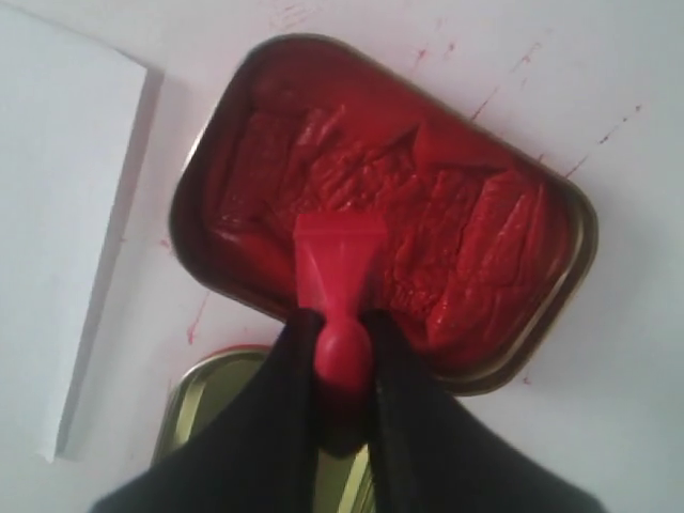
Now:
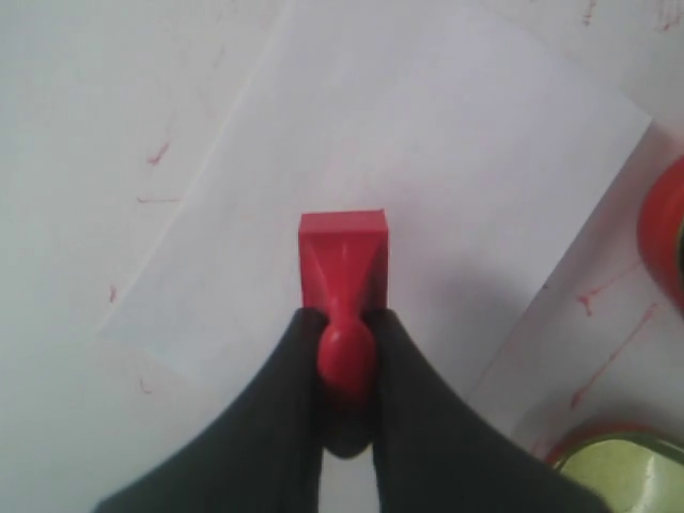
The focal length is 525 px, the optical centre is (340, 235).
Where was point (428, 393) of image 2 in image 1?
on the gripper
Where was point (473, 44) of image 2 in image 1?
out of view
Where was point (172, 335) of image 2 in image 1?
out of view
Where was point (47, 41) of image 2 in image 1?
out of view
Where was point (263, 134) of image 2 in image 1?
out of view
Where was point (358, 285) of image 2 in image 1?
moved
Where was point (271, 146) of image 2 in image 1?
out of view
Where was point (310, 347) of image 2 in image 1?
on the gripper
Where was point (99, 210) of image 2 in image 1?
out of view
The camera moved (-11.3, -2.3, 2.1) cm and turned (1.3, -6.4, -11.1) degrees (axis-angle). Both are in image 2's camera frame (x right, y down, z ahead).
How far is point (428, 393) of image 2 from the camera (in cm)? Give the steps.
Match in image 1: it moves with the camera, so can't triangulate
Depth ≈ 8.2 cm
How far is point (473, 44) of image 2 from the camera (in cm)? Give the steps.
Match in image 1: out of view, so can't triangulate
Depth ≈ 14.5 cm
